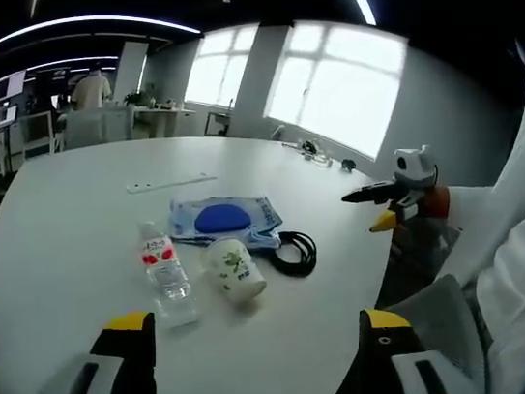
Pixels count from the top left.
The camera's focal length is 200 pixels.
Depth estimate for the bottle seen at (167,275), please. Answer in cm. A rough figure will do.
22cm
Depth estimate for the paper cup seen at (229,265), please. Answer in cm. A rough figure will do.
26cm
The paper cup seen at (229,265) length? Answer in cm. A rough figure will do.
9cm
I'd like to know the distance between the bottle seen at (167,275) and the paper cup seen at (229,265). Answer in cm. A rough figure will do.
8cm
